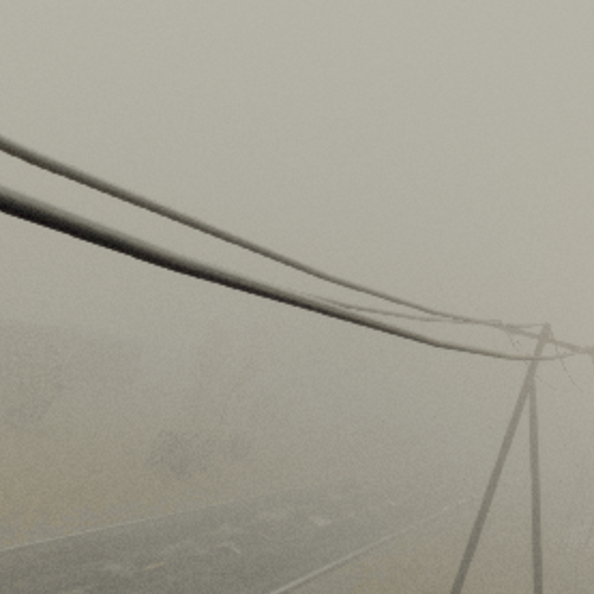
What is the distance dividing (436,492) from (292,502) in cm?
2072

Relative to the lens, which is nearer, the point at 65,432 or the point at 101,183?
the point at 101,183

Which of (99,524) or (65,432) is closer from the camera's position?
(99,524)

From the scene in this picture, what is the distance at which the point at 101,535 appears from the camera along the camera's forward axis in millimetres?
26889

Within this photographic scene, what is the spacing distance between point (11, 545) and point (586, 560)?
3229cm

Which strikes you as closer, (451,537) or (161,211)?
(161,211)

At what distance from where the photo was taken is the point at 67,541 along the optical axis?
2522 centimetres

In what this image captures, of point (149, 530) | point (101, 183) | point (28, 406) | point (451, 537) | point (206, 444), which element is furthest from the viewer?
point (451, 537)

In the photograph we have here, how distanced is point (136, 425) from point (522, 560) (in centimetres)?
2701

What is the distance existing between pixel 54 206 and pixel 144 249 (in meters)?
0.45

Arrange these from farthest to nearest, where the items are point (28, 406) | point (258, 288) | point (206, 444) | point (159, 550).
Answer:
point (206, 444) > point (28, 406) > point (159, 550) > point (258, 288)

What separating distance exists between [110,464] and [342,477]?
21.8 metres
